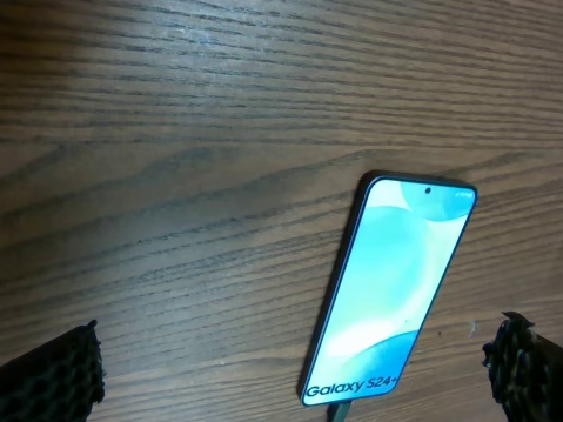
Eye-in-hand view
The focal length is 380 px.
Left or right of the claw is the phone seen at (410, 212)? Use a full sentence.

Relative to my fingers, the phone is on my right.

How far must you still advance to be level with the phone? Measure in inches. Use a full sentence.

Along where the gripper points, the separation between its tips and the phone is 4.4 inches.

